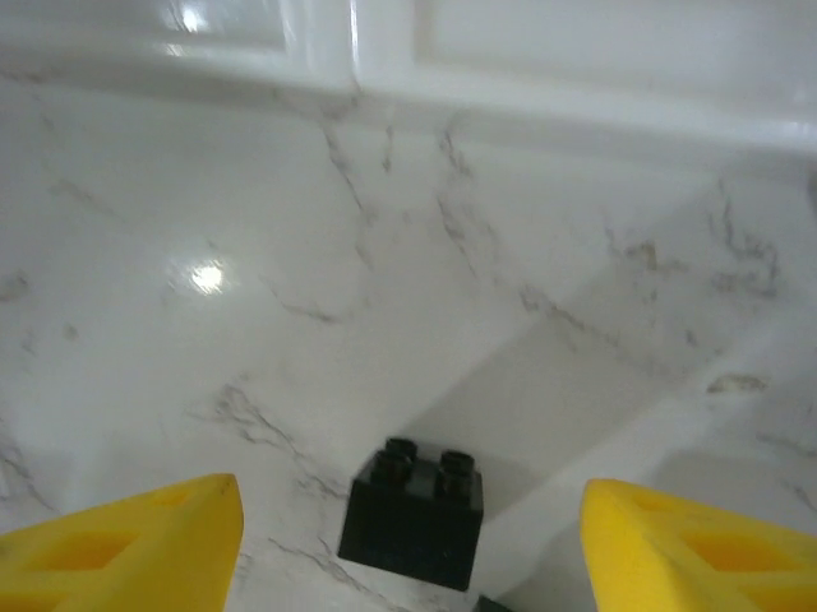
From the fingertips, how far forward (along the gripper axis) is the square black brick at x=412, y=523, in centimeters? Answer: 1.4 centimeters.
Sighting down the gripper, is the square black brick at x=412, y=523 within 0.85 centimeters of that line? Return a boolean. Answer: False
